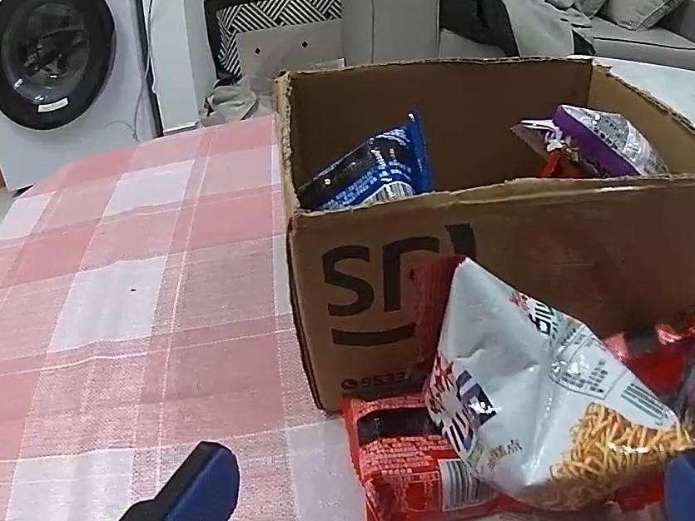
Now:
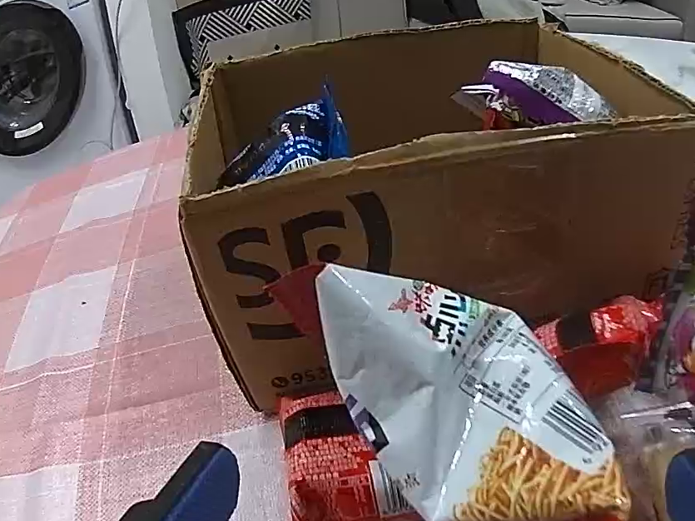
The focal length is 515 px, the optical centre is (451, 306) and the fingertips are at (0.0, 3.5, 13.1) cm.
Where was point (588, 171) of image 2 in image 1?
[645, 219]
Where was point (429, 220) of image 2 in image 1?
[509, 251]
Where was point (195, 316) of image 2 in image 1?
[255, 314]
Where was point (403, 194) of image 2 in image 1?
[492, 227]
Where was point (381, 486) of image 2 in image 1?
[449, 481]
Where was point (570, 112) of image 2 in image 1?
[624, 158]
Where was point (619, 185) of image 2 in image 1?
[664, 231]
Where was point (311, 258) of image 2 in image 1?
[403, 276]
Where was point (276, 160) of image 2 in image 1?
[369, 181]
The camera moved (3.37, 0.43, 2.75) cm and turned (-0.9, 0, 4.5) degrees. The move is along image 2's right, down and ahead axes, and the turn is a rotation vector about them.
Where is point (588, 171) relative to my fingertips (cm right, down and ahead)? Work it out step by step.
Match in image 1: (645, 219)
Lens distortion: too large to triangulate
Depth ≈ 21.9 cm
Right of the camera ≈ 6.1 cm
Down from the camera ≈ -6.0 cm
Offset = (right, down, depth) − fingertips = (6.1, -6.0, 21.9) − (0.0, 3.5, 13.1) = (6.1, -9.5, 8.8) cm
Between the fingers? no
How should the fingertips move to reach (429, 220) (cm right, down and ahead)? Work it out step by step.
Match in image 1: (509, 251)
Lens distortion: small
Without the rotation = (509, 251) rotated by (0.9, 0, -4.5) degrees = (504, 238)
Parallax in x = 504 − 429 = 75 px
Pixels from centre = 504 − 451 = 53 px
Depth = (focal length × move right − pixels from centre × move ahead) ÷ parallax = (515 × 3.37 − 53 × 2.75) ÷ 75 = (1735.55 − 145.75) ÷ 75 = 1589.8 ÷ 75 = 21.2 cm
Right of the camera = (x − centre x) × depth ÷ focal length = (429 − 451) × 21.2 ÷ 515 = -0.9 cm
Down from the camera = (y − centre y) × depth ÷ focal length = (220 − 306) × 21.2 ÷ 515 = -3.5 cm
Offset = (right, down, depth) − fingertips = (-0.9, -3.5, 21.2) − (0.0, 3.5, 13.1) = (-0.9, -7.0, 8.1) cm
Between the fingers? no
